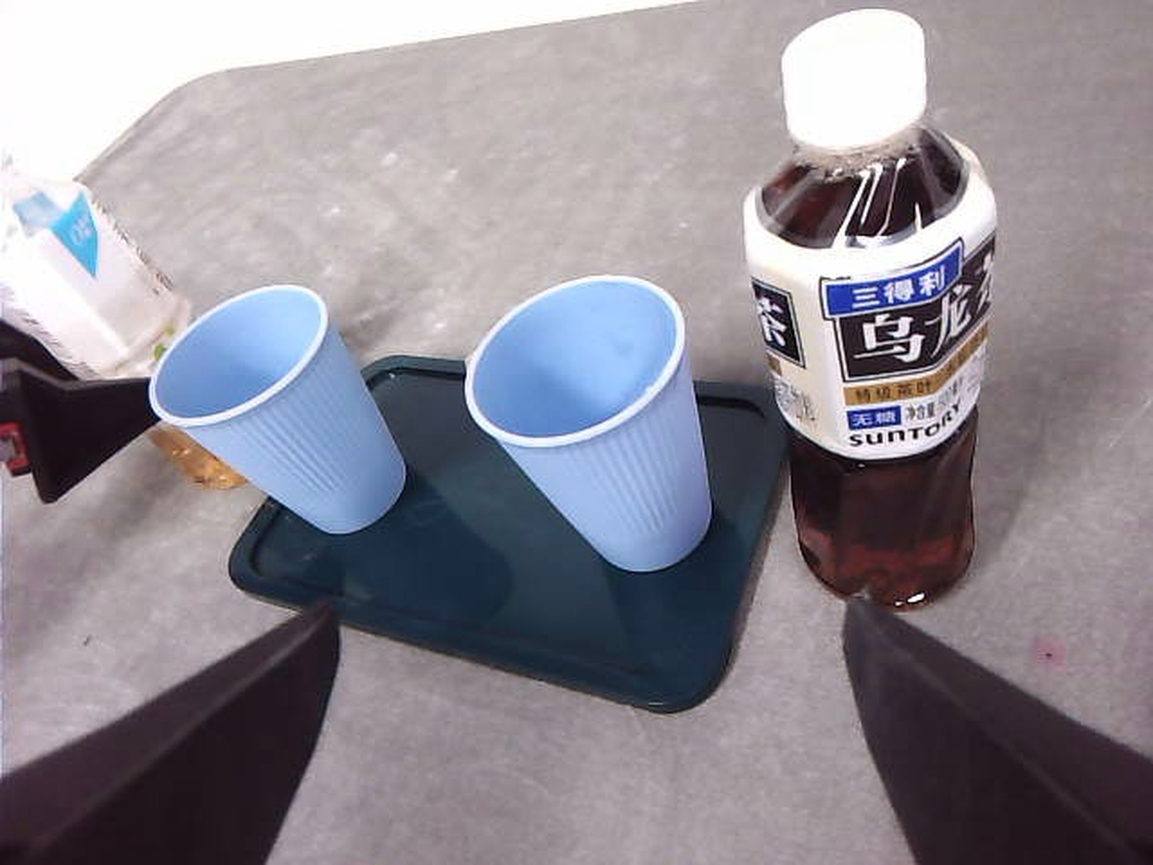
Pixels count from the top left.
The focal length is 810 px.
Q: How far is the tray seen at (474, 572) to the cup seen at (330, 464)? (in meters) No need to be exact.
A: approximately 0.08 m
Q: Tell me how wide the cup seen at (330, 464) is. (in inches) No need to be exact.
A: approximately 3 in
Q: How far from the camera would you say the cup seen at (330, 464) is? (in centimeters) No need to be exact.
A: approximately 37 cm
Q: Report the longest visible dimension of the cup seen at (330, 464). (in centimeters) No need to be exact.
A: approximately 12 cm
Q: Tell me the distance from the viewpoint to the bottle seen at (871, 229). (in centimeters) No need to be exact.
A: approximately 19 cm
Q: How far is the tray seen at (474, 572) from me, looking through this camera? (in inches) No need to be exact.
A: approximately 15 in
